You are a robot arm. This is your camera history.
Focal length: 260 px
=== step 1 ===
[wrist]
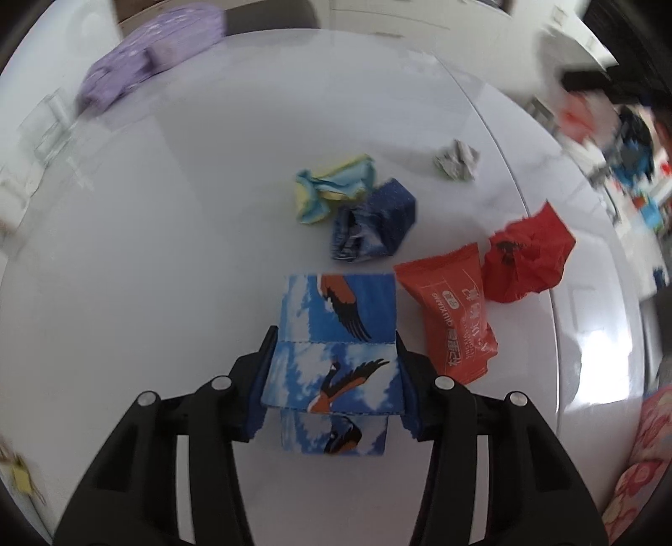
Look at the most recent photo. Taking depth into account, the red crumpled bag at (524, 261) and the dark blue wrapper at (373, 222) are 4 in apart.
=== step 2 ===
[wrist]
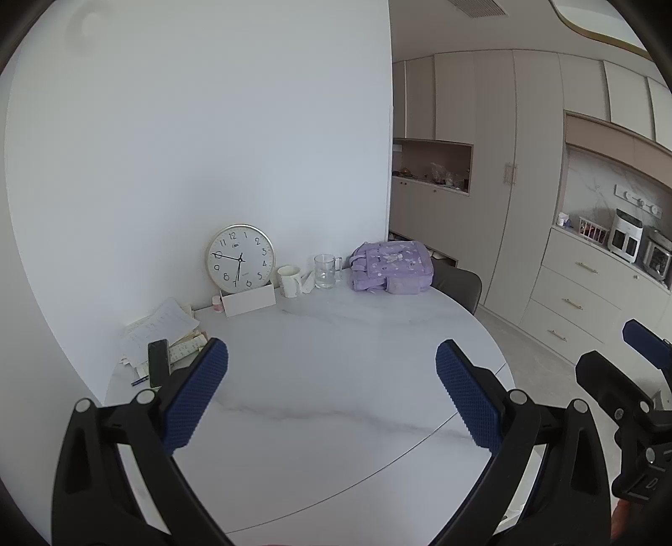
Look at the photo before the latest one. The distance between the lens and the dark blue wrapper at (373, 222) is 5 in.
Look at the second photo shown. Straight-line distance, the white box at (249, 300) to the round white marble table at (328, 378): 16 in.
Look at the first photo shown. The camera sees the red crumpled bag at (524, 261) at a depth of 5 in.
